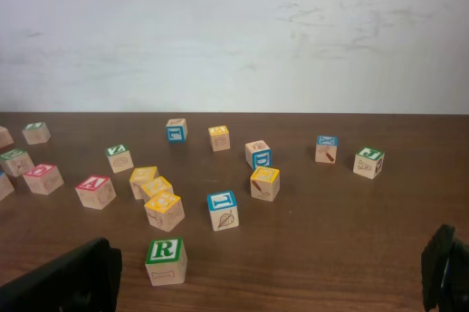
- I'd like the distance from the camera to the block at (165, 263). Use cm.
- 26.7 cm.
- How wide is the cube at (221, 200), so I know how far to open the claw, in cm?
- 2.9 cm.
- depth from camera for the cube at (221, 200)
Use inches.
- 13.3 in.
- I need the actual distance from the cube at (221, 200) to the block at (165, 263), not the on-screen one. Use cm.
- 9.4 cm.
